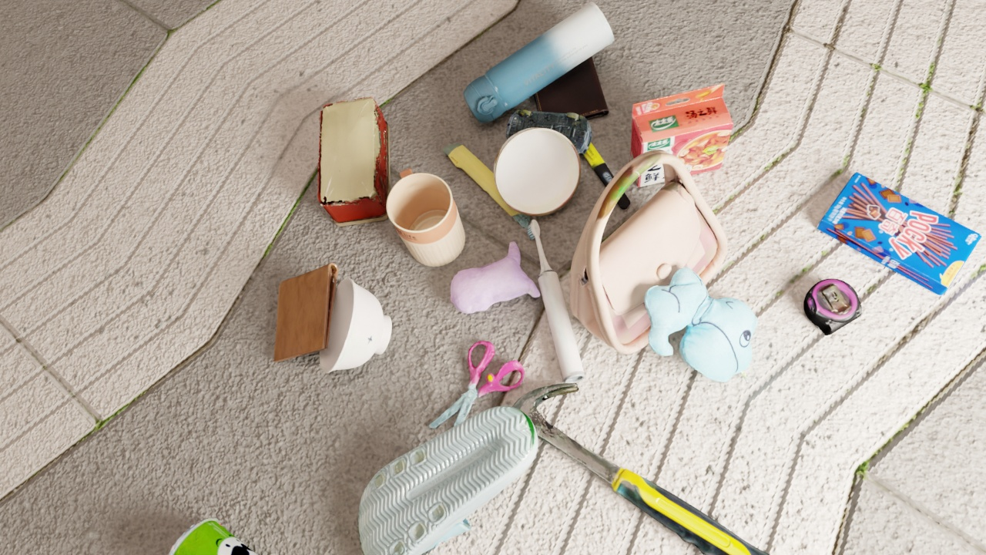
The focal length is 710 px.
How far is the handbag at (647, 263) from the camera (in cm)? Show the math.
Endpoints: (698, 190), (574, 317)
Physical span ≈ 19.6 cm
Span in the image = √((698 − 574)² + (317 − 190)²) = 177 px
Depth = focal length × physical span ÷ span in the image = 710 × 19.6 ÷ 177 = 78.6 cm
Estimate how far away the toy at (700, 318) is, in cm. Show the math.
Endpoints: (644, 296), (752, 351)
Physical span ≈ 13.5 cm
Span in the image = √((752 − 644)² + (351 − 296)²) = 121 px
Depth = focal length × physical span ÷ span in the image = 710 × 13.5 ÷ 121 = 79.2 cm
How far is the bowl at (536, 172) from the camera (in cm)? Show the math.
Endpoints: (536, 127), (536, 216)
Physical span ≈ 11.7 cm
Span in the image = 216 − 127 = 89 px
Depth = focal length × physical span ÷ span in the image = 710 × 11.7 ÷ 89 = 93.3 cm
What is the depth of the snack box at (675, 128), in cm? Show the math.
Endpoints: (630, 149), (733, 126)
Physical span ≈ 13.3 cm
Span in the image = √((733 − 630)² + (149 − 126)²) = 106 px
Depth = focal length × physical span ÷ span in the image = 710 × 13.3 ÷ 106 = 89.1 cm
